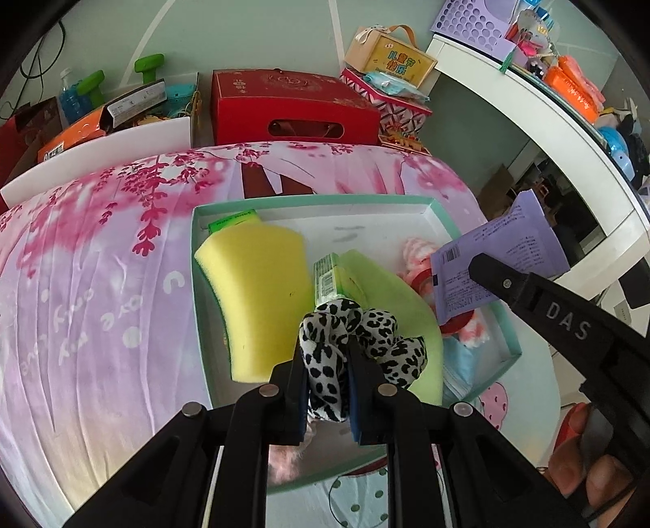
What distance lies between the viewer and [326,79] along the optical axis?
1.605ft

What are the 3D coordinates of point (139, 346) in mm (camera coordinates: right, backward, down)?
(-144, -152, 52)

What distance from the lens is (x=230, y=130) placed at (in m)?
0.340

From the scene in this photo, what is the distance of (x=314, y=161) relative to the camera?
32.0cm

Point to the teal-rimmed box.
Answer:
(195, 284)

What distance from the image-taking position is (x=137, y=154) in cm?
25.7

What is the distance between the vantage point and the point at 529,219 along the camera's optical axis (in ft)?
0.360

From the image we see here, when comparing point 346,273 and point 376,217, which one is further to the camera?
point 376,217

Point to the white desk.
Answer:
(540,122)

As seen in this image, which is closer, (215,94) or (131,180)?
(131,180)

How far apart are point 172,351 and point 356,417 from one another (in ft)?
0.511

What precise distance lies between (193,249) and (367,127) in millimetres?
443

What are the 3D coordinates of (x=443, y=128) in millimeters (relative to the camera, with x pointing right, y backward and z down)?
(511, -838, -647)

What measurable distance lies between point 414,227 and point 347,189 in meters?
0.098

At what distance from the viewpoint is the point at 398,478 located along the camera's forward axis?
42mm

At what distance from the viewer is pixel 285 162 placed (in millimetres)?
303

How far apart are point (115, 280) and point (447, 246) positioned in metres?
0.285

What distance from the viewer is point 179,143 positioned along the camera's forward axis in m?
0.284

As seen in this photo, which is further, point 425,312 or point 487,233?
point 425,312

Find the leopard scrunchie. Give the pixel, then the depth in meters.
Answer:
(378,326), 0.127 meters
